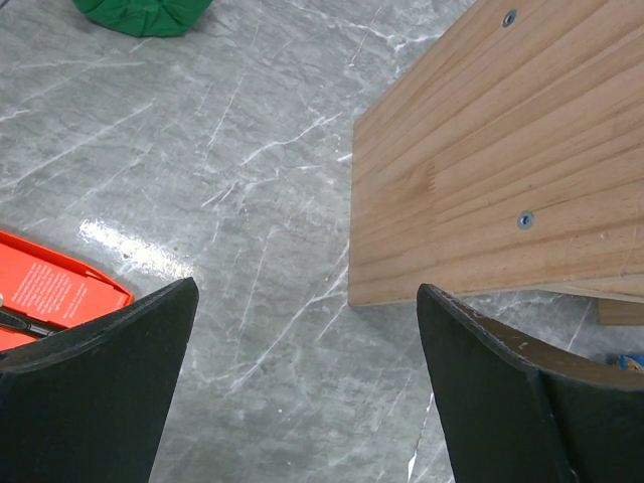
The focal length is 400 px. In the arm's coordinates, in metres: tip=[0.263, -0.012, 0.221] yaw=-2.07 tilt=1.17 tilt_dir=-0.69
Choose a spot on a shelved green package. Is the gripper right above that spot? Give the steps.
Shelved green package: at (133, 17)
Where the gripper would land: (211, 318)
Gap right in the image: about -0.092 m
Gap up in the image: about 0.248 m
Image right, in the arm's axes = (cos(yaw), sin(yaw)) = (cos(-2.07), sin(-2.07)) = (-0.479, -0.878)
Image up, in the arm's axes = (-sin(yaw), cos(yaw)) = (0.878, -0.479)
Move = gap right * image right + gap up * image up = -0.092 * (-0.479, -0.878) + 0.248 * (0.878, -0.479) = (0.262, -0.038) m
Goal = tip + move = (0.263, -0.012) + (0.262, -0.038) = (0.525, -0.050) m
Length of the move = sqrt(0.262^2 + (-0.038)^2) = 0.265 m
Lined up (within 0.02 m)? 0.265 >= 0.02, so no
